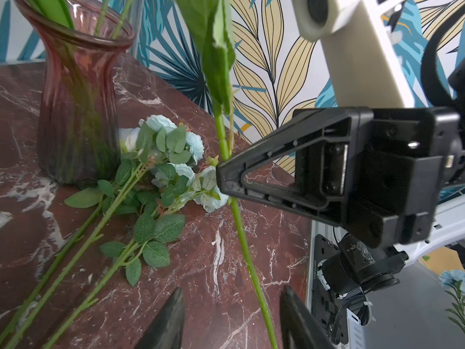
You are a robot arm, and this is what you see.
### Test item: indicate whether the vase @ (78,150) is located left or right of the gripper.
It's left for the vase @ (78,150).

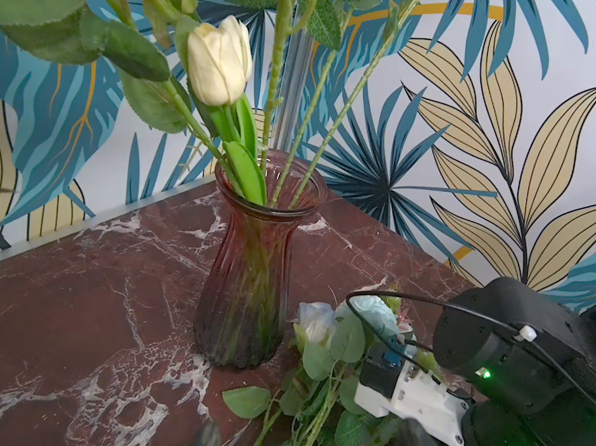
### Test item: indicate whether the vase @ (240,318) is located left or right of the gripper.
It's left for the vase @ (240,318).

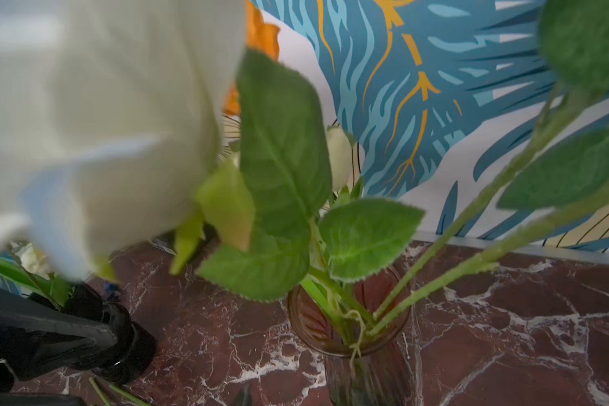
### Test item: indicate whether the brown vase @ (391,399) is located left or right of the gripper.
It's right for the brown vase @ (391,399).

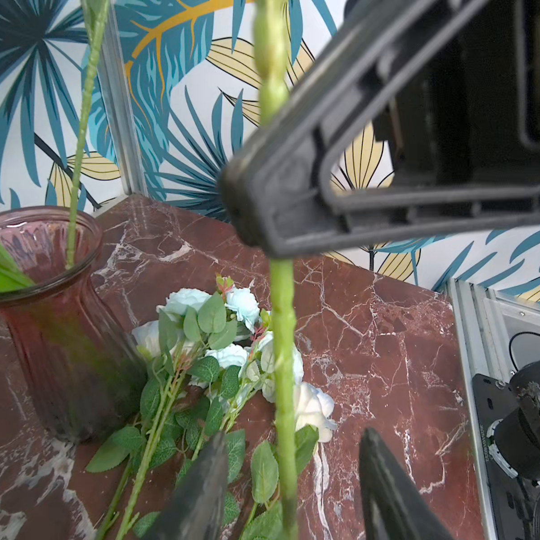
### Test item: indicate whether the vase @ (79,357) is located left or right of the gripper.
It's left for the vase @ (79,357).

